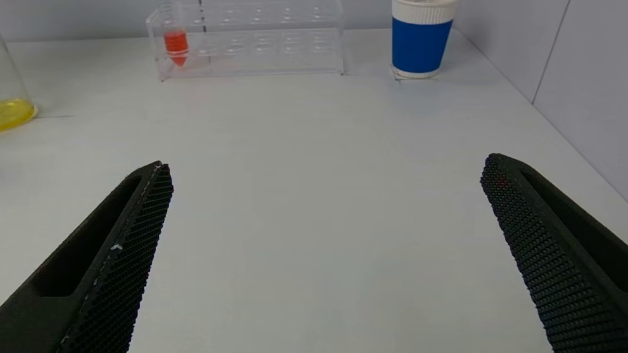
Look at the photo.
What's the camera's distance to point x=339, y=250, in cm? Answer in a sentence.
Measured from the camera, point x=339, y=250 is 28.9 centimeters away.

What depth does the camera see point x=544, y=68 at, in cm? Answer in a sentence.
The range from the camera to point x=544, y=68 is 43.7 centimeters.

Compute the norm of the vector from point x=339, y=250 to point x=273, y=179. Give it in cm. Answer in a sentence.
The distance separating point x=339, y=250 and point x=273, y=179 is roughly 9.9 centimeters.

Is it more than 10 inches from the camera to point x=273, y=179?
yes

